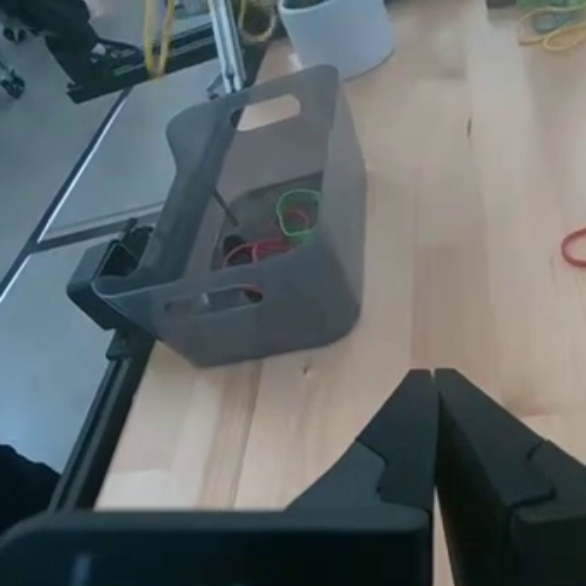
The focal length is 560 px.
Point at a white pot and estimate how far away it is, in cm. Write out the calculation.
Pixel: (341, 28)
Opposite edges: (291, 39), (393, 39)
Size in pixels = 393 − 291 = 102 px
Physical size ≈ 9.8 cm
Distance from the camera = focal length × physical size ÷ size in pixels = 560 × 9.8 ÷ 102 = 53.8 cm
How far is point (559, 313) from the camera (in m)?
0.296
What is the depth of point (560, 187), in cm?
35.8
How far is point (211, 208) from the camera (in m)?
0.449
